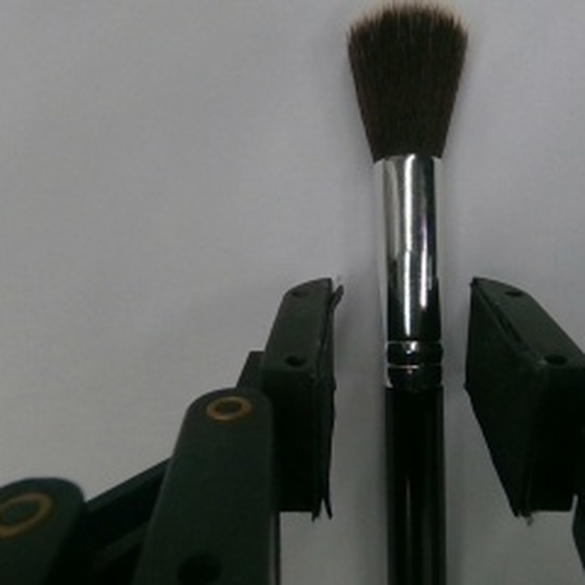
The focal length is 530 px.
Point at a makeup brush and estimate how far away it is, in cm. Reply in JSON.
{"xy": [408, 40], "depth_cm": 9.3}
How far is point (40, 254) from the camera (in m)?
0.122
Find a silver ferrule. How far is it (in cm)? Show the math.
Pixel: (405, 174)
Edges: (408, 157), (408, 388)
Size in pixels = 388 − 157 = 231 px
Actual size ≈ 4.0 cm
Depth = focal length × actual size / size in pixels = 530 × 4.0 / 231 = 9.2 cm
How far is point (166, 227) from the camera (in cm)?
12.0
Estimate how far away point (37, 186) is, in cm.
12.2
